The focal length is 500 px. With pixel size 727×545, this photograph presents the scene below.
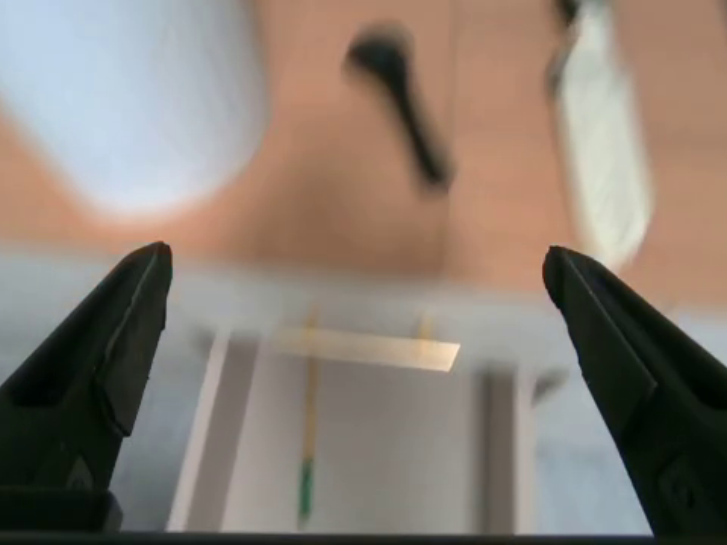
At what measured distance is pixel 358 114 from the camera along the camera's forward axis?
372mm

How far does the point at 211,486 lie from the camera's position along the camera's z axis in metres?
0.55

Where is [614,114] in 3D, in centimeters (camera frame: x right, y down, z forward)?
(17.8, -11.3, 36.4)

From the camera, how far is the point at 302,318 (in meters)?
0.44

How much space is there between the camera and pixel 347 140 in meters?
0.36

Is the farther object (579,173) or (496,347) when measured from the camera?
(496,347)

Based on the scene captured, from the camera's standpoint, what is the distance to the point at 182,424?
102.2 centimetres

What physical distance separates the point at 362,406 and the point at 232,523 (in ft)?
0.71

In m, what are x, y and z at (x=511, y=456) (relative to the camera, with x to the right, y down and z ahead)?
(0.158, 0.199, 0.546)

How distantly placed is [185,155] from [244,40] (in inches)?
2.97

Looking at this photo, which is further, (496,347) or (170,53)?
(496,347)

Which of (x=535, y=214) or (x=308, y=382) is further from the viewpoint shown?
(x=308, y=382)

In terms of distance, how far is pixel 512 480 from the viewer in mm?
533

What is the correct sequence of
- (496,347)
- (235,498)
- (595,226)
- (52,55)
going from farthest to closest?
(235,498) → (496,347) → (595,226) → (52,55)

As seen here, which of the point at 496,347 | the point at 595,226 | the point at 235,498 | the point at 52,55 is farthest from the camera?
the point at 235,498

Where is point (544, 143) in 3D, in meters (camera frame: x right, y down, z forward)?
(0.128, -0.092, 0.361)

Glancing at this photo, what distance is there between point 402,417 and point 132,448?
66.0cm

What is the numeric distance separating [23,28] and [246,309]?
0.28 meters

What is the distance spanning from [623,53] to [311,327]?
1.127ft

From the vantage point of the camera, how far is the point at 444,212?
0.33 m

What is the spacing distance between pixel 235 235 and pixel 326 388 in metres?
0.40

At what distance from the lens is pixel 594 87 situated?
371mm

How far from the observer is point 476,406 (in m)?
0.67
